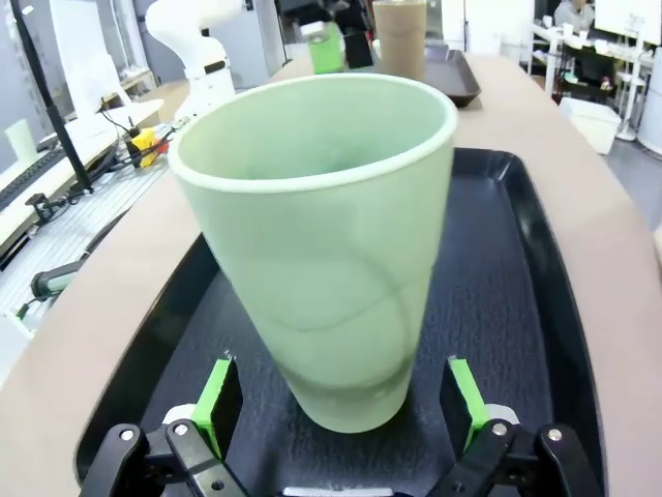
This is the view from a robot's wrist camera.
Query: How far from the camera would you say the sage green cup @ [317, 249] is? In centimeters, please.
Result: 8.7
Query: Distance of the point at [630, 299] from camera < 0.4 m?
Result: yes
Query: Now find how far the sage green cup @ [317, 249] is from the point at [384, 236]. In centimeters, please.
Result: 1.6
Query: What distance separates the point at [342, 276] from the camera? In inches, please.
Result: 3.7
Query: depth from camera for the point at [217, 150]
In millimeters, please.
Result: 127
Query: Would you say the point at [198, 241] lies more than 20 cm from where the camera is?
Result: yes
